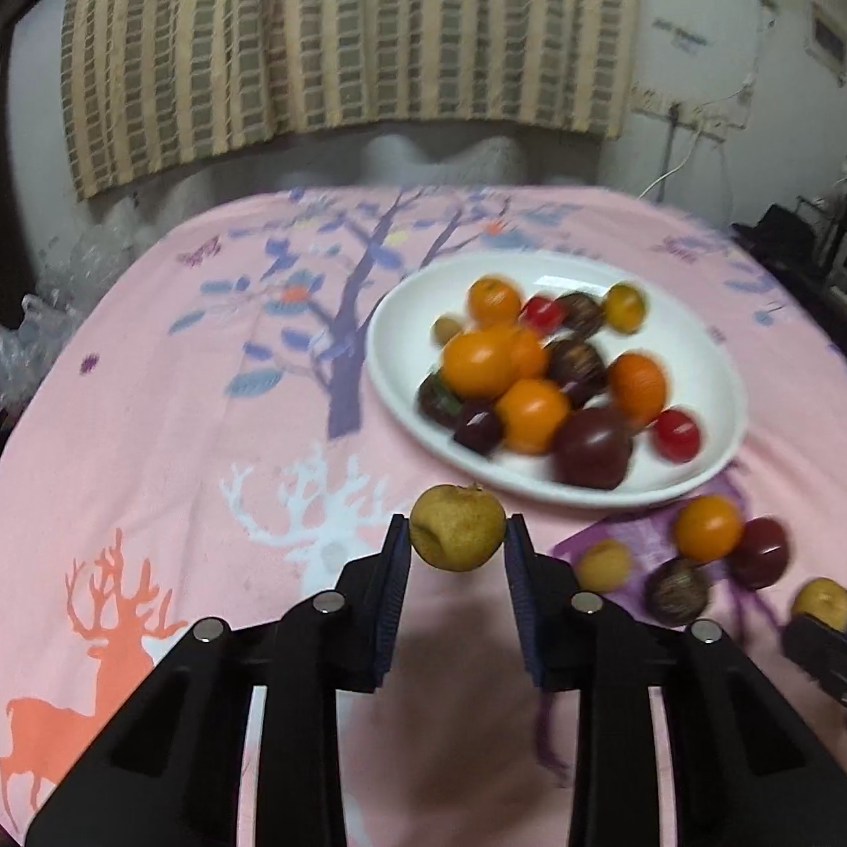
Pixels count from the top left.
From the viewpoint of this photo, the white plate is twenty-seven centimetres away.
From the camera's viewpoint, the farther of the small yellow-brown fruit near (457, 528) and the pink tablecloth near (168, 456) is the pink tablecloth.
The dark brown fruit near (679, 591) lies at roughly sixteen centimetres from the camera.
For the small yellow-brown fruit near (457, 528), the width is three centimetres.
